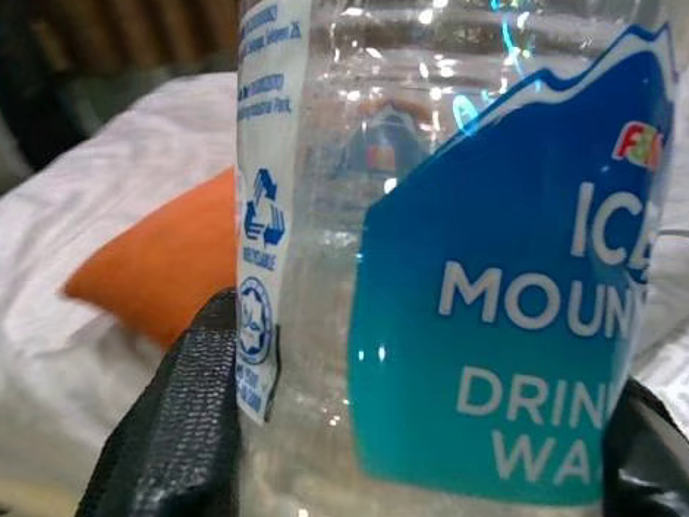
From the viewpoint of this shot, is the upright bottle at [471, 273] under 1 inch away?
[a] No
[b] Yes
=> a
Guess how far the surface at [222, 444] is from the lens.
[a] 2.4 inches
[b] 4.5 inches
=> a
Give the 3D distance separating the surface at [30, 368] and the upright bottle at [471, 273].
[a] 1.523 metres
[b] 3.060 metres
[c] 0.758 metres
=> c
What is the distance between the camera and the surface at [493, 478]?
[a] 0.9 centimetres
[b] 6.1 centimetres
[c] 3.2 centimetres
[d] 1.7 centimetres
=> b
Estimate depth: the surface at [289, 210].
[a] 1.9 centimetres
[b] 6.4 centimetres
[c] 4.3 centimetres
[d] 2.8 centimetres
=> b
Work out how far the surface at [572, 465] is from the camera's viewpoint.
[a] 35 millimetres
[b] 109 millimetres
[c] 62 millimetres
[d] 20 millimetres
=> c
